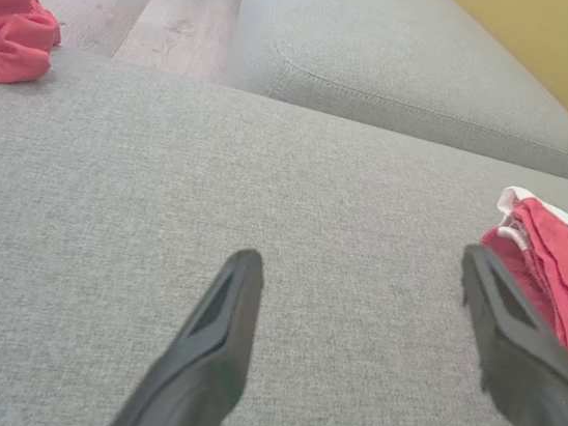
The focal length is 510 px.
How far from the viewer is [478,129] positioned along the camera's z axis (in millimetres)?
663

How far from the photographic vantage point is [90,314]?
210 mm

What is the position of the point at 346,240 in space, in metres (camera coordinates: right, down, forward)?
(0.036, 0.016, 0.284)

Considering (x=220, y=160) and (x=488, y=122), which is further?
(x=488, y=122)

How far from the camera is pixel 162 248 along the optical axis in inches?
9.70

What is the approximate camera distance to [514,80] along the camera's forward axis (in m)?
0.797

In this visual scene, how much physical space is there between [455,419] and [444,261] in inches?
4.06

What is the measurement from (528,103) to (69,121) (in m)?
0.660

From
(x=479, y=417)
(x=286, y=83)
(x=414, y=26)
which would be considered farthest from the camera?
(x=414, y=26)

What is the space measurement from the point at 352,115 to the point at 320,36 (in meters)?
0.130

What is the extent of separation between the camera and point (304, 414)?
0.196 m

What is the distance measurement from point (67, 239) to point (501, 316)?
0.673 feet

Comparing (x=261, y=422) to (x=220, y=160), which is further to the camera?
(x=220, y=160)

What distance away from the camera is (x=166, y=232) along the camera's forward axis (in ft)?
0.835

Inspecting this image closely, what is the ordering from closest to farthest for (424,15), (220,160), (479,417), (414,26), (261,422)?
1. (261,422)
2. (479,417)
3. (220,160)
4. (414,26)
5. (424,15)

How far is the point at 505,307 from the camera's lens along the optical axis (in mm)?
84

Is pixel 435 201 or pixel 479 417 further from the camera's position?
pixel 435 201

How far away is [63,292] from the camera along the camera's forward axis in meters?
0.215

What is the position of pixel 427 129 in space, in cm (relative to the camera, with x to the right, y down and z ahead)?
(19.0, -11.1, 65.1)

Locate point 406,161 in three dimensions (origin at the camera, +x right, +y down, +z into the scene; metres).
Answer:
(0.100, -0.042, 0.402)

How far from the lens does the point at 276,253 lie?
26.2 centimetres

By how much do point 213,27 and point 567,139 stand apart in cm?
120.1

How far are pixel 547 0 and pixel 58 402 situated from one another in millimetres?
1210
